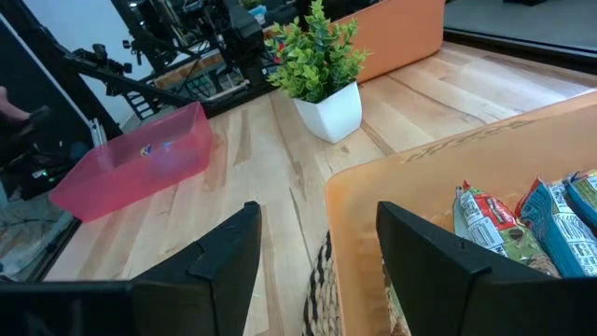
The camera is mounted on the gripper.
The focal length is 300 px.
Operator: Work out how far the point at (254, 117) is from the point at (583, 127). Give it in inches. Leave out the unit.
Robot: 20.0
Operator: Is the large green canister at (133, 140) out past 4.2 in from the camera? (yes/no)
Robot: large green canister not visible
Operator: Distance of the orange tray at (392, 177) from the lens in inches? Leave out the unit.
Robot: 9.2
